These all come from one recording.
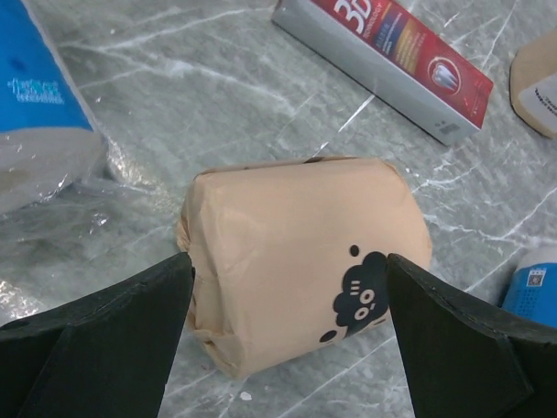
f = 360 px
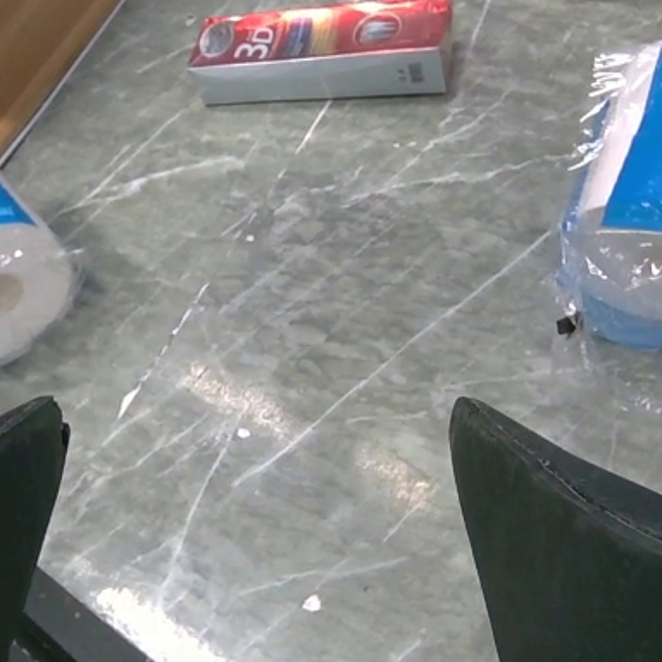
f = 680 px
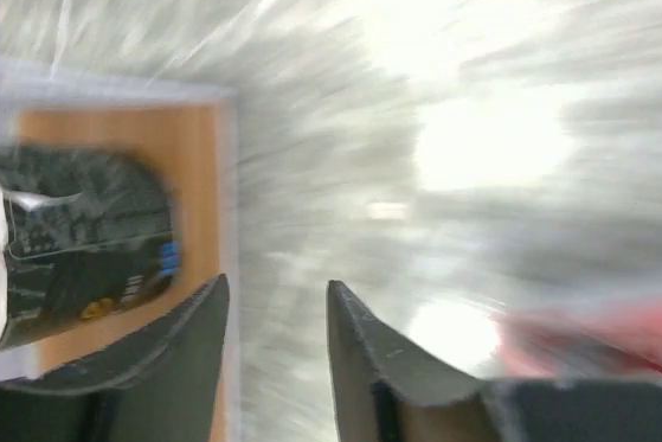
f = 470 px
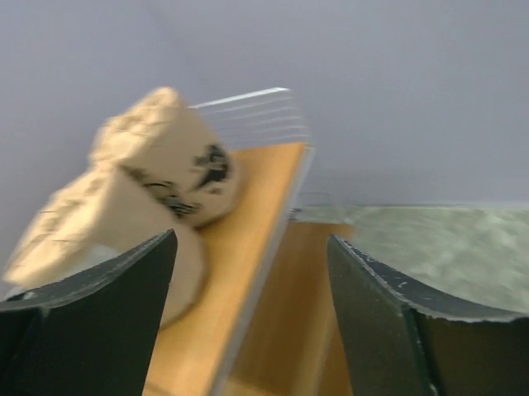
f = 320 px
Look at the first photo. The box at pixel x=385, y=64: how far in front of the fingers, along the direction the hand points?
193 millimeters
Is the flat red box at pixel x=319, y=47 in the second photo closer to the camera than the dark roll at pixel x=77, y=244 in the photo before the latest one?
No
